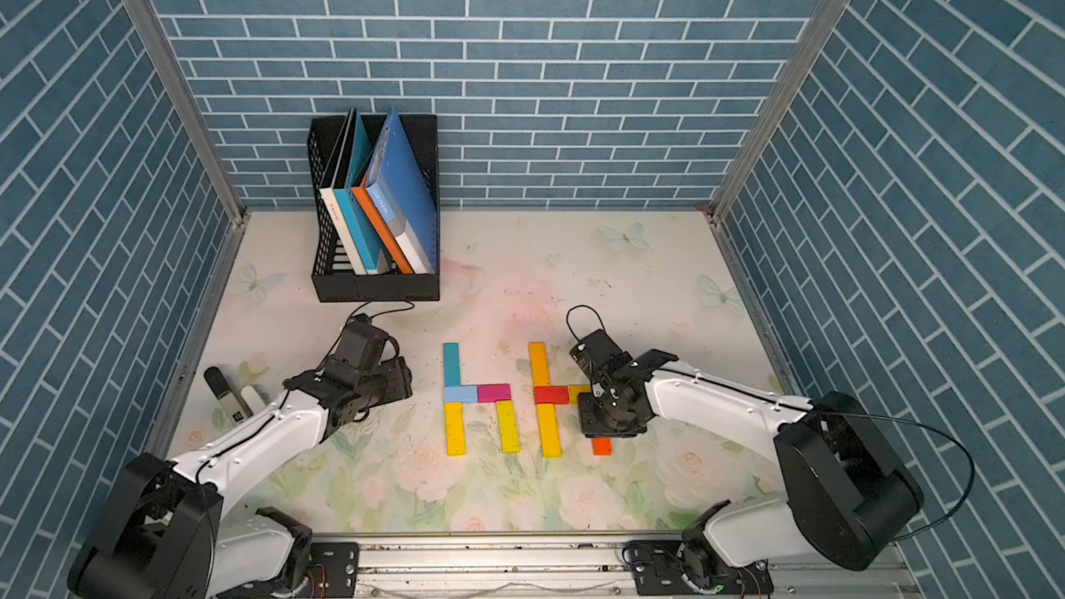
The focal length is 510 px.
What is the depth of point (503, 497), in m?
0.823
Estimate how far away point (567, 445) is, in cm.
87.8
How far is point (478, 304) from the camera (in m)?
1.066
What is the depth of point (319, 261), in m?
1.058
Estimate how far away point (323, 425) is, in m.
0.602
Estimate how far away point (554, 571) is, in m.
0.768
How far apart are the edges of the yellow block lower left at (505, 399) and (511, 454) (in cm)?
9.4
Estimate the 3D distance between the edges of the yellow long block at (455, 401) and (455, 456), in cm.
9.1
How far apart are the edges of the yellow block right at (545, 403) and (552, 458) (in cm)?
9.3
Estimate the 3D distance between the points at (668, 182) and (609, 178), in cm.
14.2
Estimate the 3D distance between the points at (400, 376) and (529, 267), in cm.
44.6
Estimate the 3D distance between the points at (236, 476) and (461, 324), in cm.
60.8
